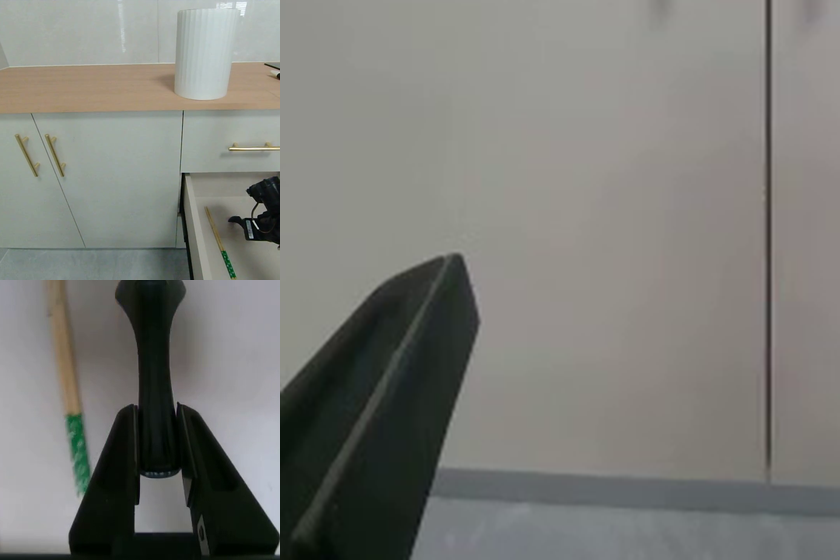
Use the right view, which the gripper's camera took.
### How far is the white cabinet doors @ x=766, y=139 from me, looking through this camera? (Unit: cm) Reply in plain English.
Looking through the camera, the white cabinet doors @ x=766, y=139 is about 53.5 cm away.

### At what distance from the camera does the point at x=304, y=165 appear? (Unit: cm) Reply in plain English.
From the lens, the point at x=304, y=165 is about 62.8 cm away.

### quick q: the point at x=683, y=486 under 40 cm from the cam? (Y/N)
N

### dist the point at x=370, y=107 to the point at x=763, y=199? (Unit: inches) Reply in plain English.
The straight-line distance between the point at x=370, y=107 and the point at x=763, y=199 is 9.5 in.

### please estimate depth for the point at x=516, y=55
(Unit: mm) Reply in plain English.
Measured from the camera, the point at x=516, y=55 is 539 mm away.

